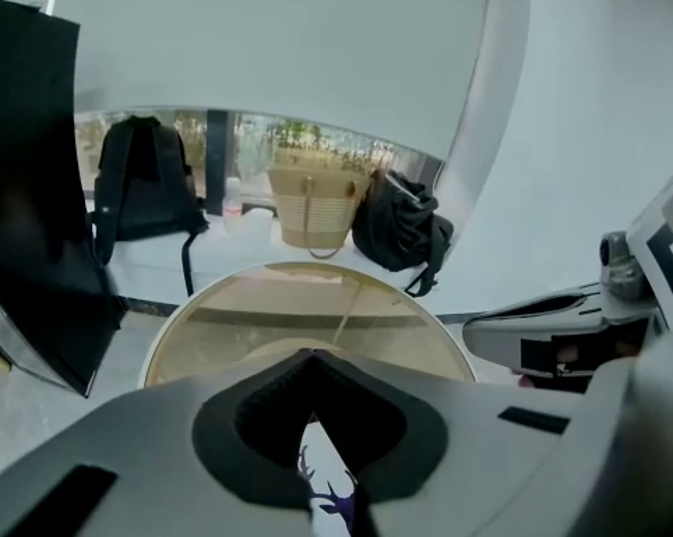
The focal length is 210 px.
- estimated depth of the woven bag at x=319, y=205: 62.1 cm
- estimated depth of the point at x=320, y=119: 56.2 cm
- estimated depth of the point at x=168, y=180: 46.8 cm
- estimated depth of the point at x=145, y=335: 61.0 cm
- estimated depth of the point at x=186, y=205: 51.1 cm
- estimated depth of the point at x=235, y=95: 45.2 cm
